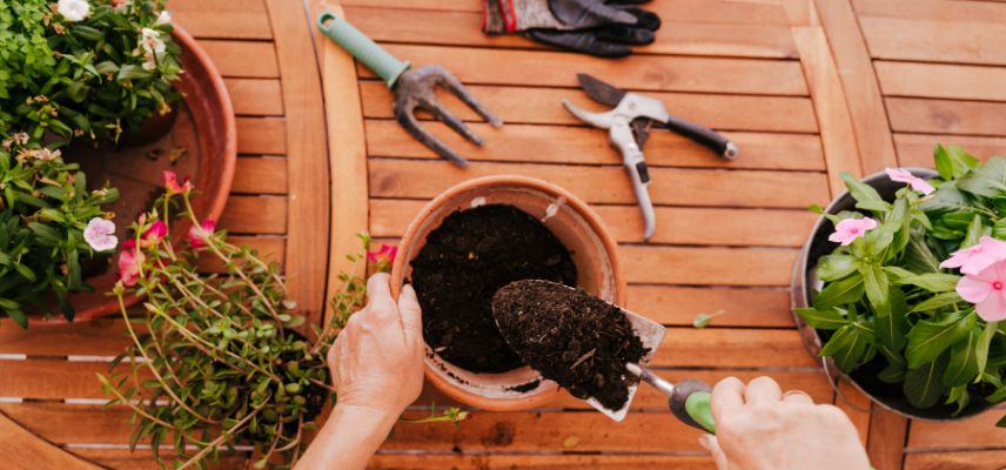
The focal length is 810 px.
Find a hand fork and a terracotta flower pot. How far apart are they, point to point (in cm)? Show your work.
Hand fork: pixel (409, 87), depth ≈ 91.5 cm
Terracotta flower pot: pixel (146, 170), depth ≈ 88.0 cm
Offset in the image plane ≈ 29.9 cm
Depth offset = 91.5 − 88.0 = 3.5 cm
Straight-line distance = √(offset in the image plane² + depth offset²) = √(29.9² + 3.5²) = 30.1 cm
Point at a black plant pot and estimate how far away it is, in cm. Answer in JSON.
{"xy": [820, 337], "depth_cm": 84.3}
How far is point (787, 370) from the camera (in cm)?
93.4
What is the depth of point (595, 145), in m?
0.95
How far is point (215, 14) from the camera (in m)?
0.93
